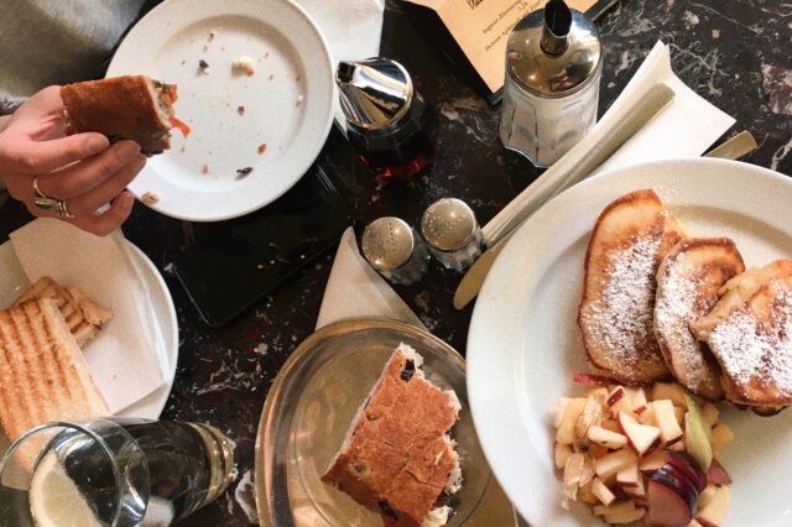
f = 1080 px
> Between the white napkin at (647, 142) and the metal shaker cap at (374, 92), what's the distance?
A) 12.4 cm
B) 19.4 cm
C) 7.9 cm
D) 5.1 cm
B
> Find the depth of the butter knife.
A) 75.2 cm
B) 304.2 cm
C) 151.3 cm
D) 37.4 cm
A
> the depth at the white napkin at (647, 142)?
A) 74.7 cm
B) 120.5 cm
A
> Find the depth of the metal shaker cap at (374, 92).
A) 143.9 cm
B) 72.3 cm
B
> What's the spatial distance between the butter knife at (566, 182) and the toasted bread slice at (625, 287)?
A) 9.0 cm
B) 5.2 cm
C) 3.0 cm
A
> the toasted bread slice at (625, 287) further than 140 cm from cam
A) Yes
B) No
B
